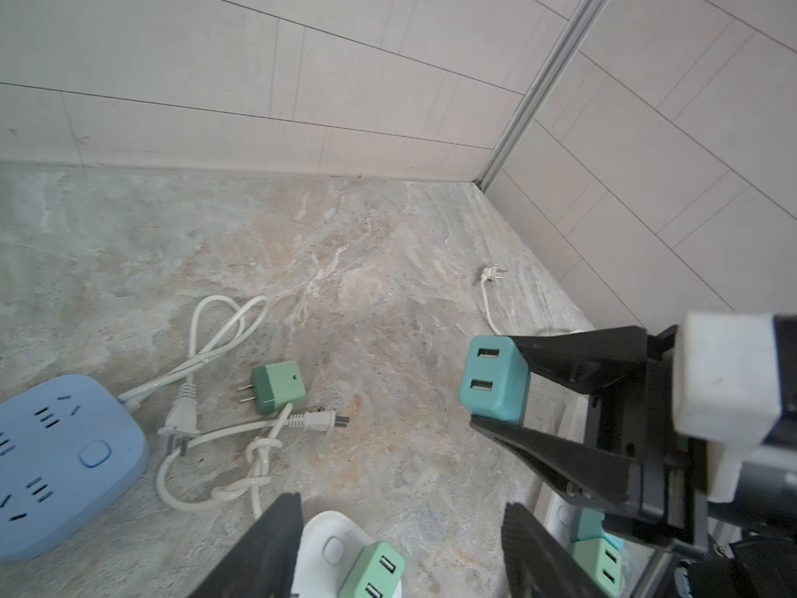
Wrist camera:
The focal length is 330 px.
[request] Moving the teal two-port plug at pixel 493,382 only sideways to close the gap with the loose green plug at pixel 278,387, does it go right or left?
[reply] Left.
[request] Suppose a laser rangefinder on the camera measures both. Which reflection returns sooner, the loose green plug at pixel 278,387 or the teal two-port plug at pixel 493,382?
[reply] The teal two-port plug.
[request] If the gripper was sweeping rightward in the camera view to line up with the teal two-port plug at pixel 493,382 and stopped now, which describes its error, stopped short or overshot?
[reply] Stopped short.
